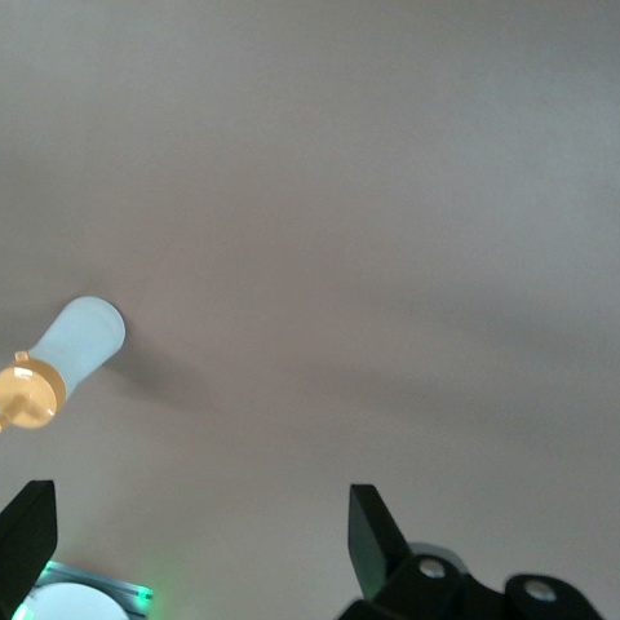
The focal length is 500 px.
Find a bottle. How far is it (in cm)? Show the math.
Location: (85, 335)
Edges: (31, 348), (74, 389)
Apparent size = √((74 − 31)² + (389 − 348)²) = 59 px
Actual size ≈ 4.9 cm
Distance from the camera = focal length × actual size / apparent size = 500 × 4.9 / 59 = 41.5 cm
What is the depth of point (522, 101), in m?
0.431
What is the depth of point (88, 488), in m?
0.608
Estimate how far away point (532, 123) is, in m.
0.436
